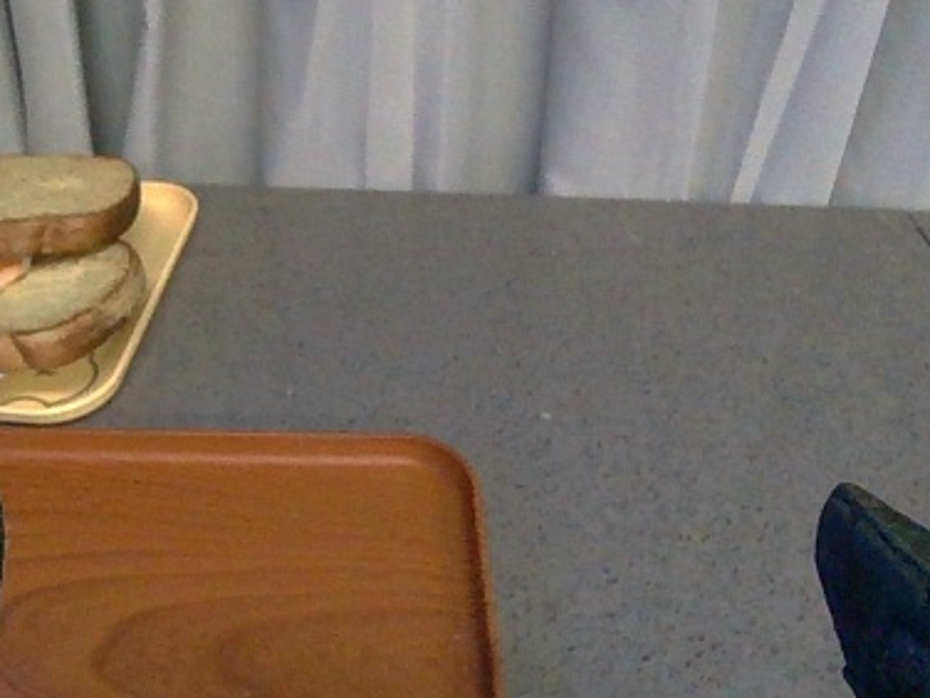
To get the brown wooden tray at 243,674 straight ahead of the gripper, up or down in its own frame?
down

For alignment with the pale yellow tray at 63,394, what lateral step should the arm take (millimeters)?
141 mm to the left

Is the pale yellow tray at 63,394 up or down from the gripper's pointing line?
down

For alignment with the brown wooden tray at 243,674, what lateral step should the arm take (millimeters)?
40 mm to the left

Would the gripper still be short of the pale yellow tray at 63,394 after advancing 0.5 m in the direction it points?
no

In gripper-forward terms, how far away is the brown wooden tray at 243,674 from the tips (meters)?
0.163 m

